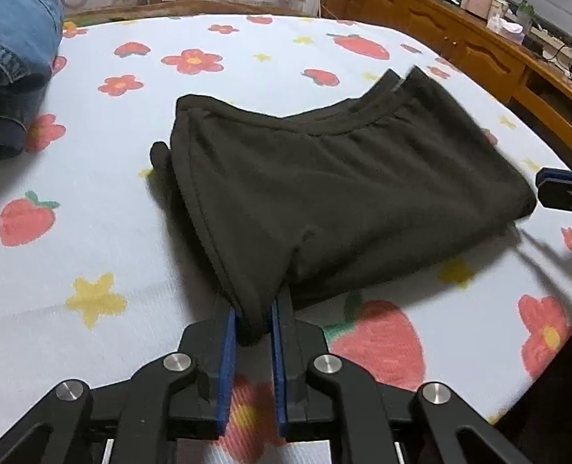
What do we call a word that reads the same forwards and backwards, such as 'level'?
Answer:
A word that reads the same in both directions is called a palindrome.
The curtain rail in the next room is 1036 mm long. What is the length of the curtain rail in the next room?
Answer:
The curtain rail in the next room is 1036 mm long.
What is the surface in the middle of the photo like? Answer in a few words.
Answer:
White with a fruit and flower pattern
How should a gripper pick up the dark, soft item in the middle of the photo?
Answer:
Pinch a fold of the fabric gently and lift it slowly so that it doesn't slip or snag.
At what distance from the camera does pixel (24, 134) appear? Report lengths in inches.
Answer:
~7 in
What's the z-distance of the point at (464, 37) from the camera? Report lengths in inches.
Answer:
~49 in
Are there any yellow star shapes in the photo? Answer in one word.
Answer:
Yes
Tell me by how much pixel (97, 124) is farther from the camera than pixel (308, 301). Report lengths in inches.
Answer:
~2 in
